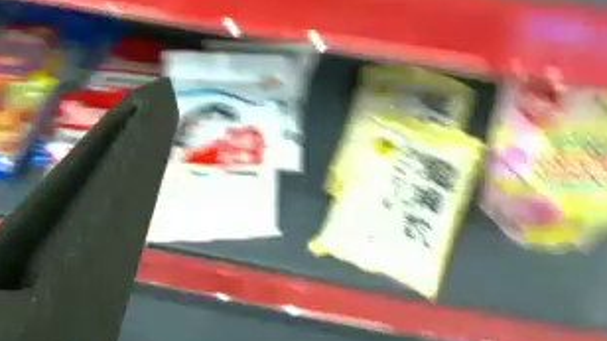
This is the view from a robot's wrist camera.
Prompt: Is pixel x=278, y=158 more distant from the camera than 2000 mm? (yes/no)
Response: no

Prompt: I need to know which is nearer the camera, pixel x=375, y=336 or pixel x=497, y=274.
Response: pixel x=497, y=274

Prompt: Give an estimate of the distance between pixel x=375, y=336 and pixel x=582, y=75. Report lengths in millimetres.
Response: 816

